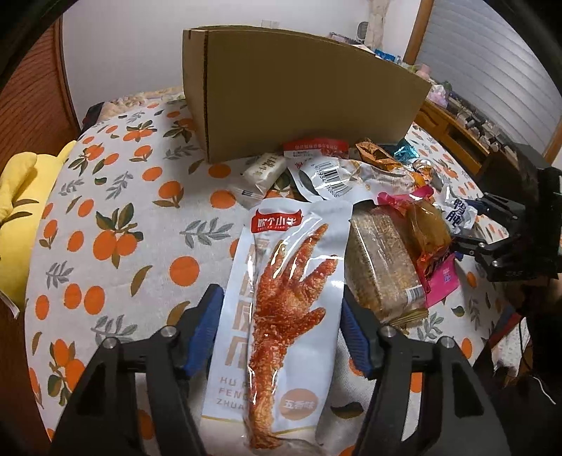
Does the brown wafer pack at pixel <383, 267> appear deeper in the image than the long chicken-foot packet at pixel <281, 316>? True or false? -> True.
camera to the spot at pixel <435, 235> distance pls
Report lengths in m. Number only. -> 0.145
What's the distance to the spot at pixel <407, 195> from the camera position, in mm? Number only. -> 188
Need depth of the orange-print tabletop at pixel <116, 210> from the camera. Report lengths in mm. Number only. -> 144
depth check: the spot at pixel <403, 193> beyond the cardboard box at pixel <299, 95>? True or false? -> True.
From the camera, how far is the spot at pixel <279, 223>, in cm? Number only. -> 13.6
